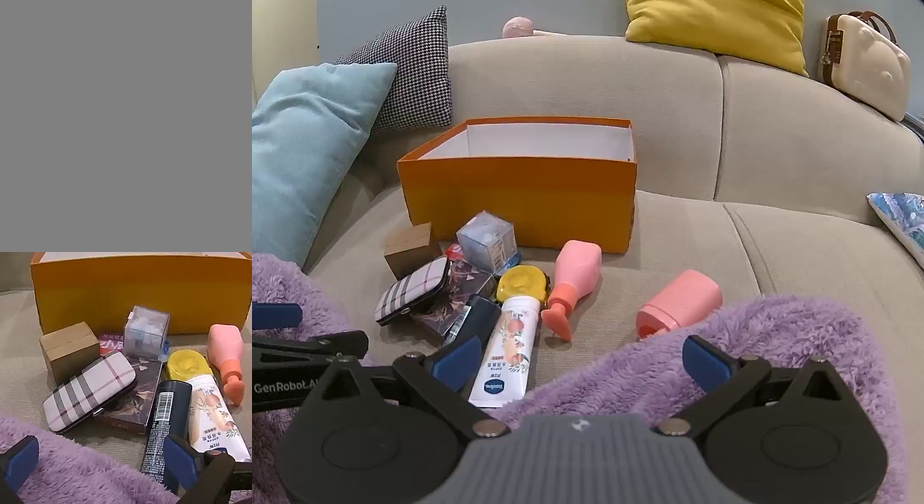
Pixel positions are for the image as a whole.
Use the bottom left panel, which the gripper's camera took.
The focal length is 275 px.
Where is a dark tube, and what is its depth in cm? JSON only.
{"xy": [163, 423], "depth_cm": 24.7}
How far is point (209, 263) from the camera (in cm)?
28.8
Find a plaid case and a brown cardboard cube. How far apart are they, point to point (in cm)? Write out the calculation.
Plaid case: pixel (87, 392), depth ≈ 27.3 cm
Brown cardboard cube: pixel (68, 350), depth ≈ 28.1 cm
Gap across the image ≈ 4.7 cm
Depth gap = 28.1 - 27.3 = 0.8 cm
Total distance = √(gap across the image² + depth gap²) = √(4.7² + 0.8²) = 4.8 cm
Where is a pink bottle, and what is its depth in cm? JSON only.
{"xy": [228, 357], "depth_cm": 29.2}
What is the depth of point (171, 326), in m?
0.353
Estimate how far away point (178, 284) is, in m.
0.308
